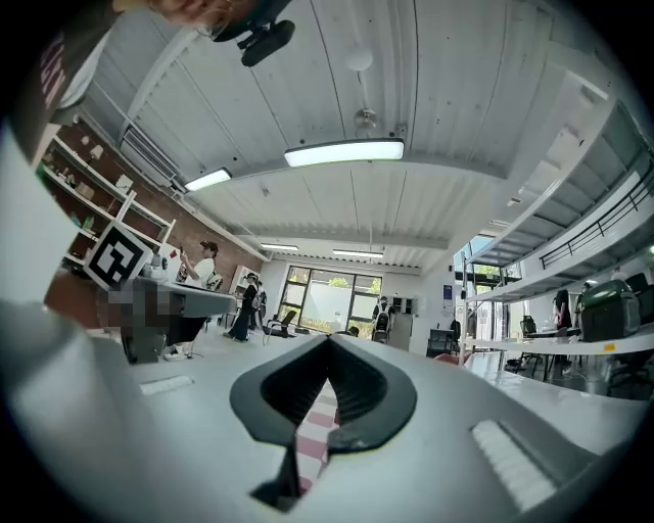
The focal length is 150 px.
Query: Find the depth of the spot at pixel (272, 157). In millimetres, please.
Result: 1735 millimetres from the camera.
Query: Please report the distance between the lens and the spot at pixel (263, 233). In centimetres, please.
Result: Roughly 379.5 centimetres.
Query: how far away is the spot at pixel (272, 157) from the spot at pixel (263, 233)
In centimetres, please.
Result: I get 236.6 centimetres.
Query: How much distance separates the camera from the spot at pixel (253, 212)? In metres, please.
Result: Roughly 3.185 metres.
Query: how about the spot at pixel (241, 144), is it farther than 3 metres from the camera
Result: no
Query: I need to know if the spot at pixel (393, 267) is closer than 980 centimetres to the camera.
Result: yes
